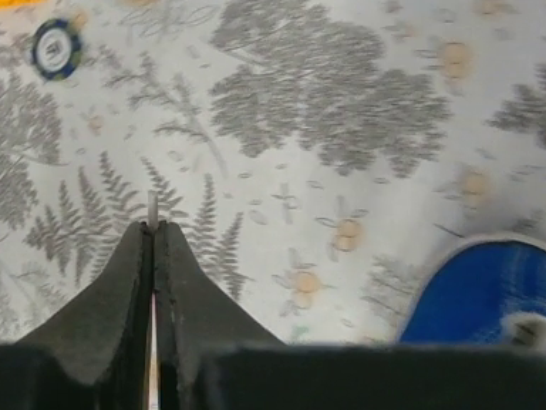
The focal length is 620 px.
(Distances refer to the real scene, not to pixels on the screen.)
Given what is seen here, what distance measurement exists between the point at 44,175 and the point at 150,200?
0.268 ft

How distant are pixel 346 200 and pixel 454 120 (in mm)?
62

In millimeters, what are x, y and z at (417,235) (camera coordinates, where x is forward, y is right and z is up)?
(310, 66, -14)

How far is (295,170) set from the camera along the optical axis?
32.7 cm

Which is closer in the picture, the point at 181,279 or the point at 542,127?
the point at 181,279

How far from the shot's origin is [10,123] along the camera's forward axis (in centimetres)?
39.0

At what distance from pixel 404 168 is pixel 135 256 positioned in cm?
21.5

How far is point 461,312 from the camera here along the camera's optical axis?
0.256 meters

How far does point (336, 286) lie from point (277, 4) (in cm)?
14.8

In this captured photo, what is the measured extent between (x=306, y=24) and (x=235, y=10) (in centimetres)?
4.1

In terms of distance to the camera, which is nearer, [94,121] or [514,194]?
[514,194]

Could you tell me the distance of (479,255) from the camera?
27.0 centimetres

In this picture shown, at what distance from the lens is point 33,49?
1.223 ft

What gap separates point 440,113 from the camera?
0.988 ft

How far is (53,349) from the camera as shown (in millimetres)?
72

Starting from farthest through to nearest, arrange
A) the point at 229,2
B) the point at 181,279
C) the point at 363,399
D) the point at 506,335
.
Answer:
the point at 229,2, the point at 506,335, the point at 181,279, the point at 363,399

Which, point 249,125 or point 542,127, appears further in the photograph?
point 249,125

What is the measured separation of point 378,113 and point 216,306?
233 millimetres

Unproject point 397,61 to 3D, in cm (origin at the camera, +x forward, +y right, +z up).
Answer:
(30.4, 5.8, 6.9)

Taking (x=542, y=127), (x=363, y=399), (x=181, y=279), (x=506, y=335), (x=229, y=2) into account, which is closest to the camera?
(x=363, y=399)

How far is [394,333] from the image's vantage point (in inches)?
12.56

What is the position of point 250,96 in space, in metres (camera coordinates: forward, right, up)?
(0.330, -0.013, 0.058)

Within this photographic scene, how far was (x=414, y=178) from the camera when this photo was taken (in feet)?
1.009
